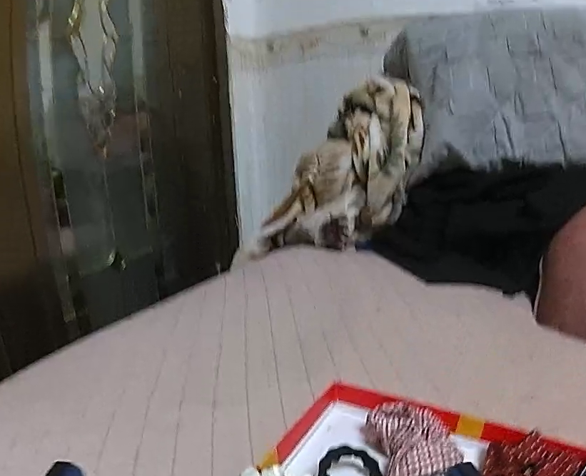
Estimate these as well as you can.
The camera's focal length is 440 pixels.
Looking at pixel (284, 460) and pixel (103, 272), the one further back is pixel (103, 272).
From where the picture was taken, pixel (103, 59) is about 906 millimeters away.
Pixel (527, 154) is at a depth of 744 millimeters.
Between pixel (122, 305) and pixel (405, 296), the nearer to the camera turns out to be pixel (405, 296).
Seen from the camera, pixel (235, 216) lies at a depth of 1281 millimeters.
